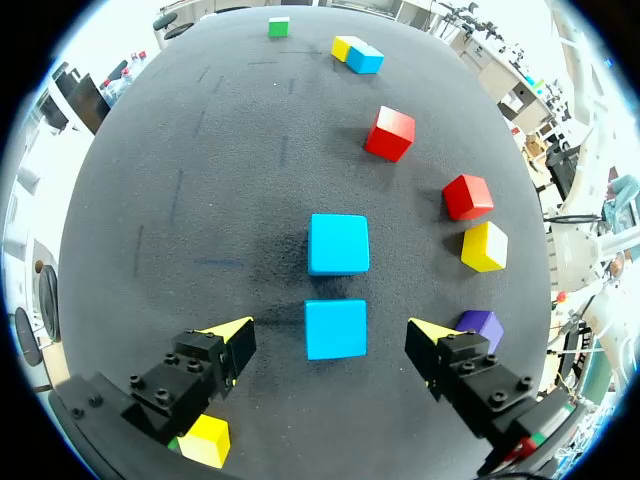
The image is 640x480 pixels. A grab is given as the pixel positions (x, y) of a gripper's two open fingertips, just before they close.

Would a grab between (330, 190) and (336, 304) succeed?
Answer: No

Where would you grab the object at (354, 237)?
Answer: [[290, 248], [373, 250]]

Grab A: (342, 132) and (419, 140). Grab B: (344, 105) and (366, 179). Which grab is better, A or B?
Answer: A

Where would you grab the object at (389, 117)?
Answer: [[356, 127], [413, 152]]

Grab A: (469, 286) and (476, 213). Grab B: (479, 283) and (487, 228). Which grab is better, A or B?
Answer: B

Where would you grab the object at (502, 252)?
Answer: [[458, 255], [491, 272]]

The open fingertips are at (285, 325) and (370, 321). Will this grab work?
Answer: Yes

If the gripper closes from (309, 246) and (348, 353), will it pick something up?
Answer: No

